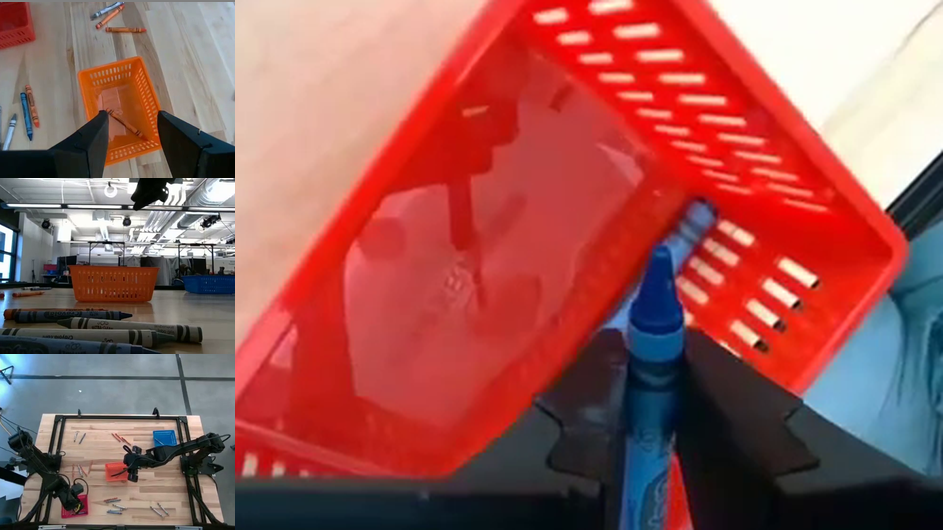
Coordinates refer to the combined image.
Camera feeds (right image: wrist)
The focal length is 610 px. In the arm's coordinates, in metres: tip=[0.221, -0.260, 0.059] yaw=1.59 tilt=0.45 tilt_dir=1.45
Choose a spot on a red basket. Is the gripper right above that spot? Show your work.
Red basket: pixel (781, 231)
Where the gripper would land: (526, 236)
Error right in the picture: about 0.061 m
Error up in the picture: about 0.002 m
Picture right, in the arm's axes = (cos(yaw), sin(yaw)) = (cos(1.59), sin(1.59)) = (-0.019, 1.000)
Picture up, in the arm's axes = (-sin(yaw), cos(yaw)) = (-1.000, -0.019)
Move = error right * picture right + error up * picture up = 0.061 * (-0.019, 1.000) + 0.002 * (-1.000, -0.019) = (-0.003, 0.061) m
Target = tip + move = (0.221, -0.260) + (-0.003, 0.061) = (0.218, -0.199) m
Distance to move = sqrt((-0.003)^2 + 0.061^2) = 0.061 m
Lined up (within 0.02 m)? 0.061 >= 0.02, so no
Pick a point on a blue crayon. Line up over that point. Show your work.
Blue crayon: pixel (651, 363)
Where the gripper would land: (526, 236)
Error right in the picture: about -0.009 m, after correcting for the viewing angle (in raw pixels, the point is right of the landing spot)
Error up in the picture: about 0.010 m, after correcting for the viewing angle (in raw pixels, the point is below the landing spot)
Picture right, in the arm's axes = (cos(yaw), sin(yaw)) = (cos(1.59), sin(1.59)) = (-0.019, 1.000)
Picture up, in the arm's axes = (-sin(yaw), cos(yaw)) = (-1.000, -0.019)
Move = error right * picture right + error up * picture up = -0.009 * (-0.019, 1.000) + 0.010 * (-1.000, -0.019) = (-0.010, -0.009) m
Target = tip + move = (0.221, -0.260) + (-0.010, -0.009) = (0.211, -0.269) m
Distance to move = sqrt((-0.010)^2 + (-0.009)^2) = 0.013 m
Lined up to begin with (within 0.02 m)? 0.013 < 0.02, so yes
